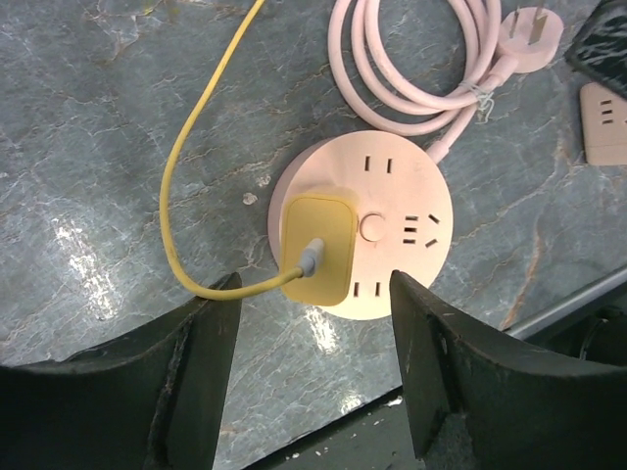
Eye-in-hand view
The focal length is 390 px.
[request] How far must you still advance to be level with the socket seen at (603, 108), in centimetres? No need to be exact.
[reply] I'd say 15 centimetres.
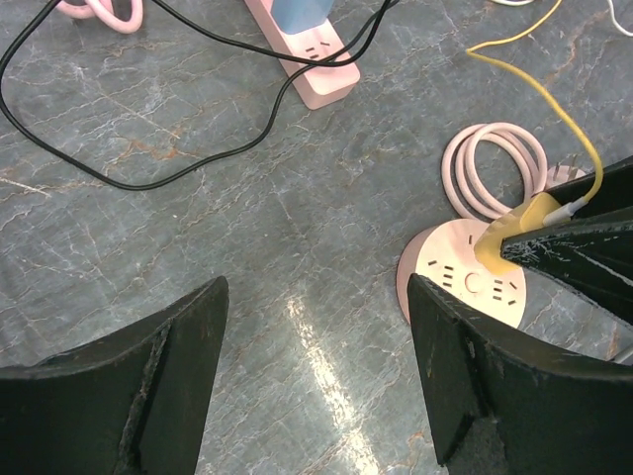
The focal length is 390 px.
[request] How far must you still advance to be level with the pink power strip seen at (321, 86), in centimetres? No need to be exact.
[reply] I'd say 19 centimetres.
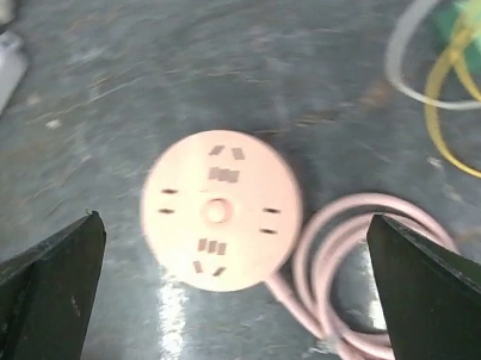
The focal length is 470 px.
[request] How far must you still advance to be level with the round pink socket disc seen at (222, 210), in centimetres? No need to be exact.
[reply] I'd say 8 centimetres.
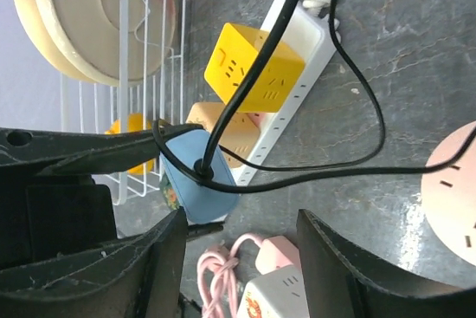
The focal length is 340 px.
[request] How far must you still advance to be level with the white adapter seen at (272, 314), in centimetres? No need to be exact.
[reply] I'd say 1 centimetre.
